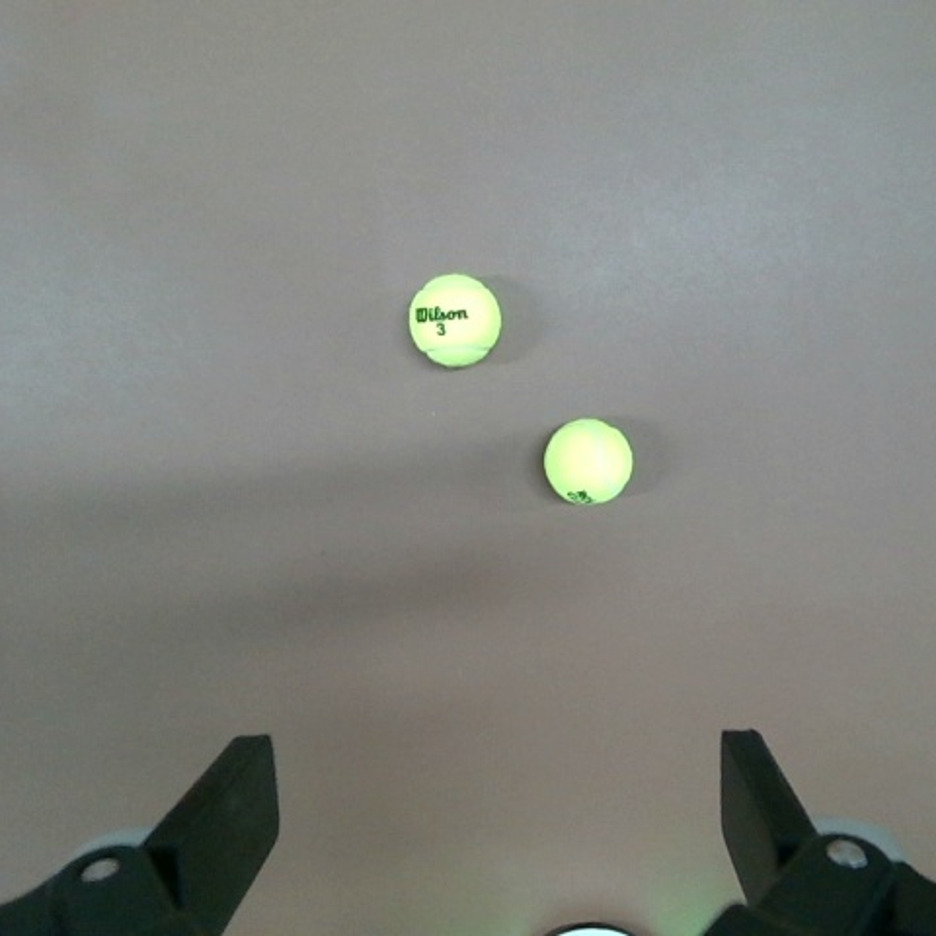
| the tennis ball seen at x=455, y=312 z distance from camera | 21.3 in. |
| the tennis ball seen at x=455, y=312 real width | 2.5 in. |
